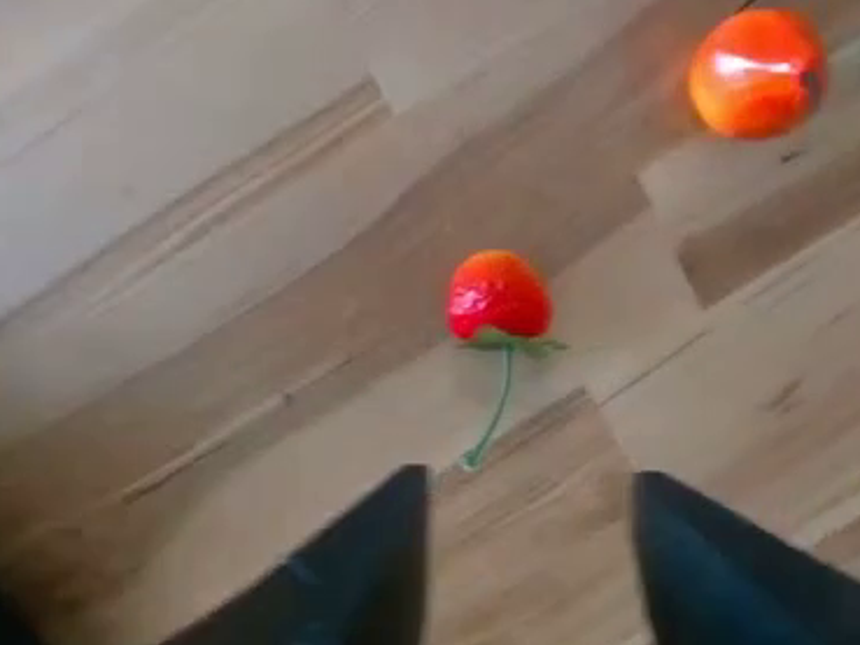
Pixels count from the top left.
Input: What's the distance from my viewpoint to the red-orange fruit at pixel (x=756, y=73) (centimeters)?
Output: 17.5 centimeters
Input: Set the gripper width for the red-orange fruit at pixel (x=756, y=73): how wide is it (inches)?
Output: 1.3 inches
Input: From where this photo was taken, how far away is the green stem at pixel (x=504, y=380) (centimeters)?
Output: 21.0 centimeters
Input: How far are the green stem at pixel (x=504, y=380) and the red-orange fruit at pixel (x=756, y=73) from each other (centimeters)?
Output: 9.8 centimeters
